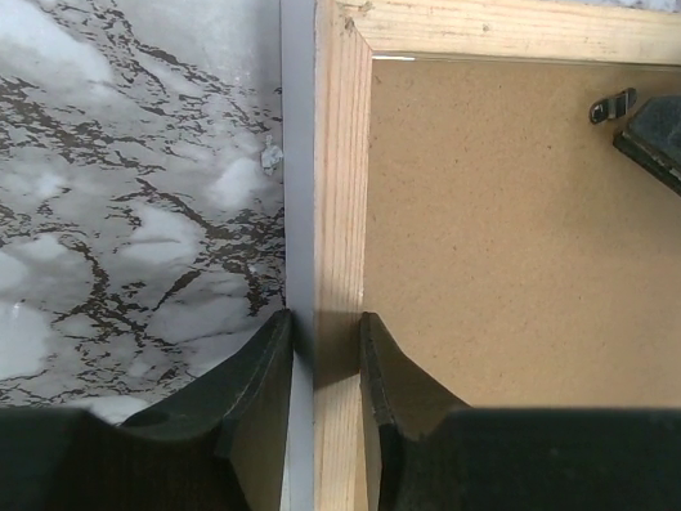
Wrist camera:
Q: Does the small dark clip at (614, 104) appear closer to the camera than the spot at (41, 227) in this picture? (yes/no)
A: no
Q: What's the depth to the spot at (224, 415) (cm)?
A: 7.6
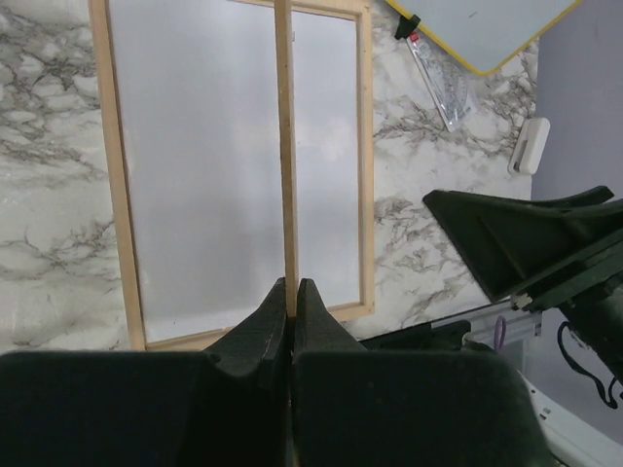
Q: Does the spot at (336, 223) appear closer to the camera than the white eraser at (531, 146) in this picture? (yes/no)
A: yes
Q: What's the depth to the spot at (504, 91) (cm)?
A: 66.7
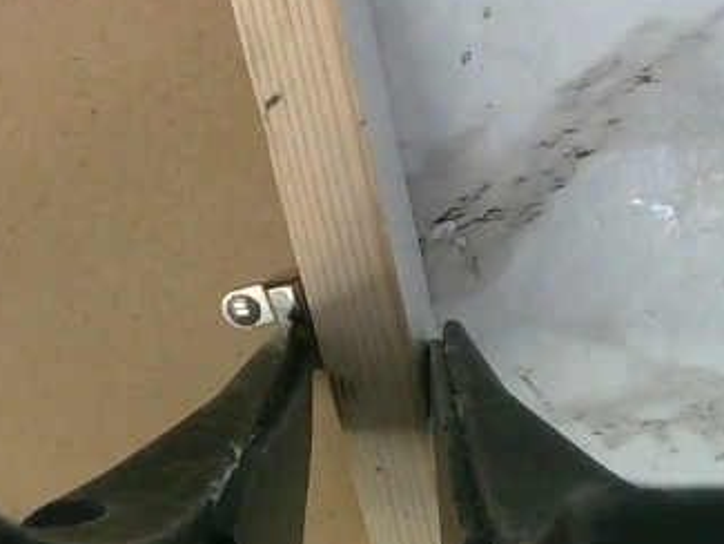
Q: What's the depth to the spot at (399, 496) (cm)?
A: 15.1
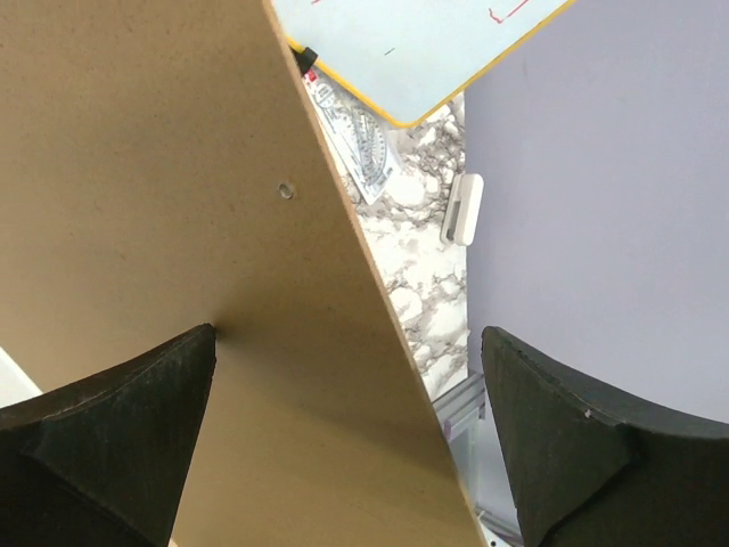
Q: What's the depth to the board at (172, 171) (cm)?
A: 12.4
